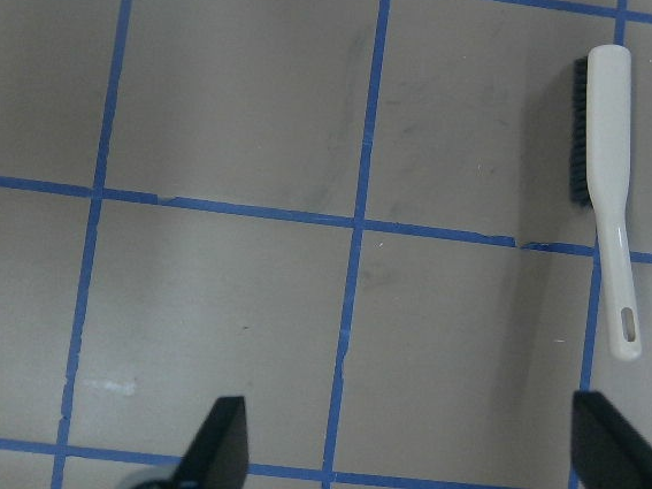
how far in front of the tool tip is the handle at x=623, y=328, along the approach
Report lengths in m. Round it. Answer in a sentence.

The forward distance from the fingertips along the gripper's axis to the handle at x=623, y=328 is 0.29 m.

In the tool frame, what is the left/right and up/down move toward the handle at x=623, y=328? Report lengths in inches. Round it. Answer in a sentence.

In the tool frame, pointing the fingers straight at the handle at x=623, y=328 calls for a shift of 8 in to the right and 3 in down.

